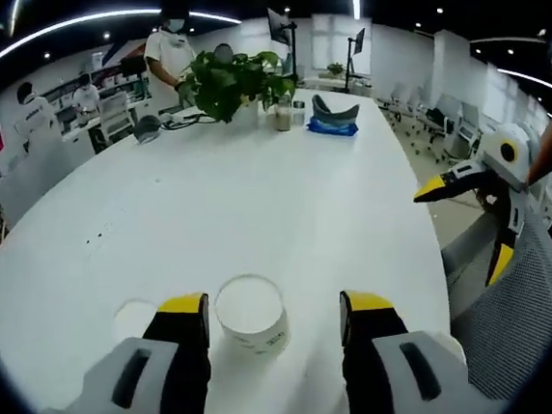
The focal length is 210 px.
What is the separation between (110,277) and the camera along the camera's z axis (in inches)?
8.92

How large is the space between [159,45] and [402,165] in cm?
153.1

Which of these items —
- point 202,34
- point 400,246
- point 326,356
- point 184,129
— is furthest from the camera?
point 202,34

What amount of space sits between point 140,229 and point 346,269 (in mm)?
350

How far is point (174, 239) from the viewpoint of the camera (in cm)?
29.7

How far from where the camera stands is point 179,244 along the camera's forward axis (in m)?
0.290

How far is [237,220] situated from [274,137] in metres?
0.385

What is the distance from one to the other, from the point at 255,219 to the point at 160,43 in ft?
4.677

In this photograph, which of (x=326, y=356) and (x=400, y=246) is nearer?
(x=326, y=356)

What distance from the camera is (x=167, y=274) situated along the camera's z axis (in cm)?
24.7

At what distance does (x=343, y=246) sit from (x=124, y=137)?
9.956ft

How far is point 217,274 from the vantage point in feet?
0.829

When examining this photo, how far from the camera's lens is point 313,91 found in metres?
1.556

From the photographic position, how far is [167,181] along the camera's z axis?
17.10 inches

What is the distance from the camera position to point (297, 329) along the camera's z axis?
197 mm

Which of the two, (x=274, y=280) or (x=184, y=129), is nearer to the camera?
(x=274, y=280)

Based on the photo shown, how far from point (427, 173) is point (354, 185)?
2.449 m

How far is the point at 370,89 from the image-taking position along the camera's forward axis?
2522 millimetres

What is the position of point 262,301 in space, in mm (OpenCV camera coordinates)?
(-10, 72, 144)

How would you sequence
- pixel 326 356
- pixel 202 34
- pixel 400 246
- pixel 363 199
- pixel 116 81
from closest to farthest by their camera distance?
pixel 326 356 → pixel 400 246 → pixel 363 199 → pixel 116 81 → pixel 202 34

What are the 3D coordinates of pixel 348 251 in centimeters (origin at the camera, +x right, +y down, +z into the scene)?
(10.6, 6.5, 28.0)

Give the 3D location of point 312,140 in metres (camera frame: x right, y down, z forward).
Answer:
(0.113, -0.206, 0.604)

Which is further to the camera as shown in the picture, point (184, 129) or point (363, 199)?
point (184, 129)
